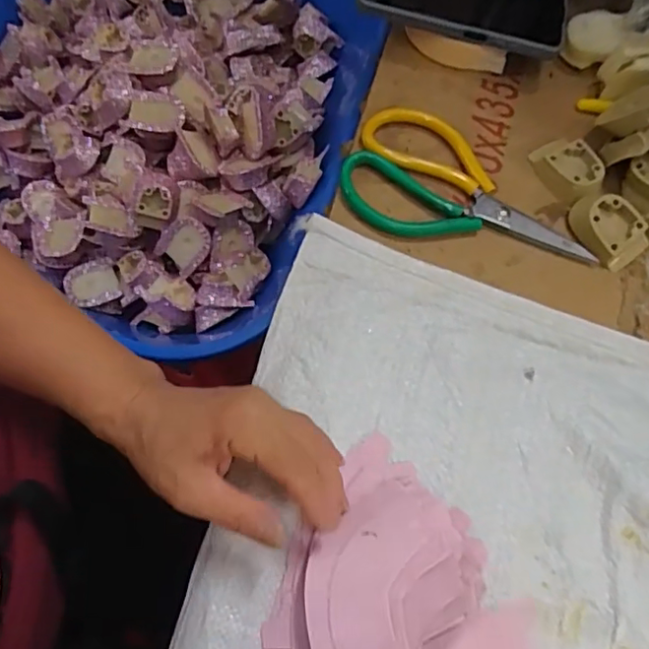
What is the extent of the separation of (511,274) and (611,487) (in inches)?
6.27

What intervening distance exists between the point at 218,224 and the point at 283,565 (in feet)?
1.063

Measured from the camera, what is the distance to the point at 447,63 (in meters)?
0.496

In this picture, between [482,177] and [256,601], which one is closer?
[256,601]

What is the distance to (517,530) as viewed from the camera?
37.1cm

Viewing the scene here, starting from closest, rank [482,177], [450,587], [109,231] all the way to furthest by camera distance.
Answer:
1. [450,587]
2. [482,177]
3. [109,231]

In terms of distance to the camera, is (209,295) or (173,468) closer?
(173,468)

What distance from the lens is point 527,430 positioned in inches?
15.68

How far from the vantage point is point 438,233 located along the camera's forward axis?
1.438 ft

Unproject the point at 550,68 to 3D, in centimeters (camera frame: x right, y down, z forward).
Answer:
(18.4, -20.8, 50.5)

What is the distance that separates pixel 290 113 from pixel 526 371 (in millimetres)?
328

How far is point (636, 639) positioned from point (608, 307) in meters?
0.217

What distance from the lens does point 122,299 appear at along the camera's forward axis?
579mm

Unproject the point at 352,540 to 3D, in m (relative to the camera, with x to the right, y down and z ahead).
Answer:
(0.016, 0.128, 0.339)

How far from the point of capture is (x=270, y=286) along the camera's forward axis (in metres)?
0.542

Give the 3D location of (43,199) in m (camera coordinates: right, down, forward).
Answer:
(-0.295, -0.130, 0.607)

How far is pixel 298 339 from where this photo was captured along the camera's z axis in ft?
1.306

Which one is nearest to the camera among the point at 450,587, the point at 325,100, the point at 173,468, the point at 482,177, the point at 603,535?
the point at 173,468

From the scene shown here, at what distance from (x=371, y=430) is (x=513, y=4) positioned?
475 millimetres

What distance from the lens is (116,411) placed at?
31.8cm

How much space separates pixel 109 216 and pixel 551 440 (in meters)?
0.435

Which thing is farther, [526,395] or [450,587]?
[526,395]

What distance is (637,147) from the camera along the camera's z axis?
44.4cm
